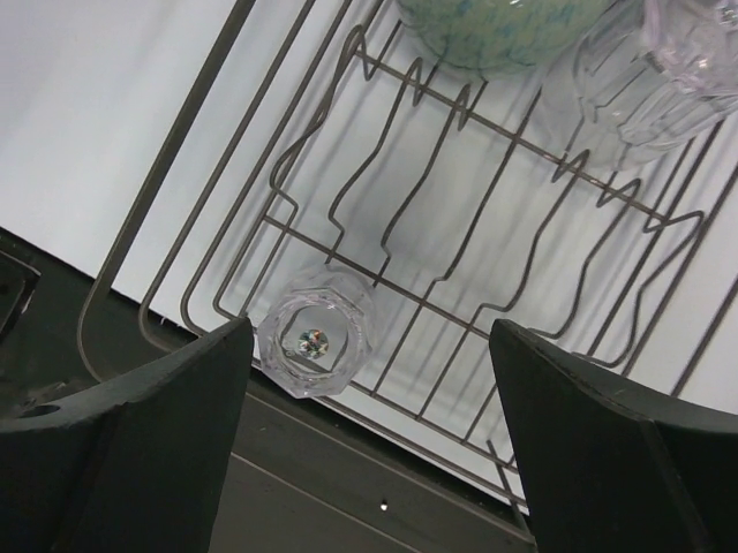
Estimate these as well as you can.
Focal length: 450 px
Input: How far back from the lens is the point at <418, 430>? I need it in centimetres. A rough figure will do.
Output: 28 cm
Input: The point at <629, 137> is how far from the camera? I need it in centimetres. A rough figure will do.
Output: 22 cm
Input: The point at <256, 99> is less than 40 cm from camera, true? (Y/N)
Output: Y
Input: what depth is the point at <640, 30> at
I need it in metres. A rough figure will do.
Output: 0.18 m
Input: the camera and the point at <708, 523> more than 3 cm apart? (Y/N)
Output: Y
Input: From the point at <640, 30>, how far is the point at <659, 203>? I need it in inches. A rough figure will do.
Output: 5 in
